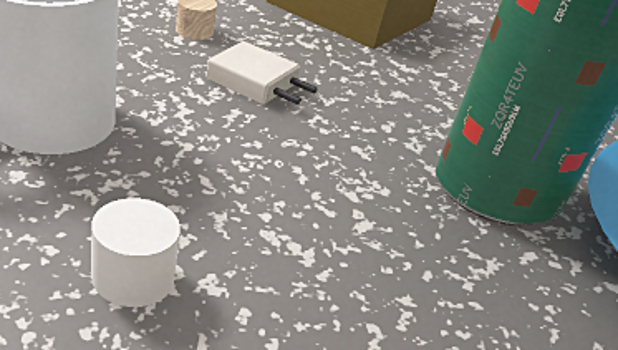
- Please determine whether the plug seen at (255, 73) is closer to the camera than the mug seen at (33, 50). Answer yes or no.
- No.
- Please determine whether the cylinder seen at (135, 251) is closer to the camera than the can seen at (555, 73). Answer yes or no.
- Yes.
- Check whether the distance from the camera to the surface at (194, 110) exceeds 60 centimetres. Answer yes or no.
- No.
